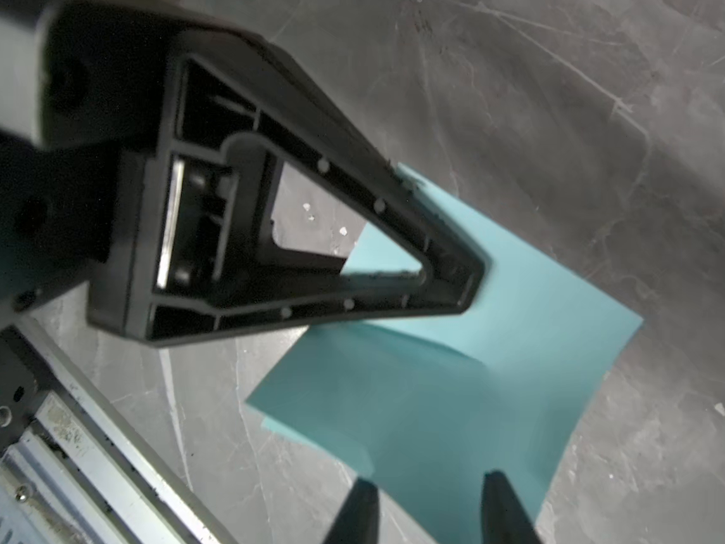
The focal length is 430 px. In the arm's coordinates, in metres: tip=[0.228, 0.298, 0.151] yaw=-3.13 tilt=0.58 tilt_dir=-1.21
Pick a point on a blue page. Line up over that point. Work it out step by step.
Blue page: at (434, 402)
Going straight down, the gripper lands at: (420, 491)
Gap right in the picture ≈ 0.000 m
Gap up in the picture ≈ 0.016 m
Picture right, in the arm's axes = (cos(yaw), sin(yaw)) = (cos(-3.13), sin(-3.13)) = (-1.000, -0.012)
Picture up, in the arm's axes = (-sin(yaw), cos(yaw)) = (0.012, -1.000)
Move = gap right · picture right + gap up · picture up = 0.000 · (-1.000, -0.012) + 0.016 · (0.012, -1.000) = (0.000, -0.016) m
Goal = tip + move = (0.228, 0.298) + (0.000, -0.016) = (0.228, 0.282) m
Length of the move = √(0.000² + (-0.016)²) = 0.016 m
Lined up before moving (within 0.02 m)? 0.016 < 0.02, so yes
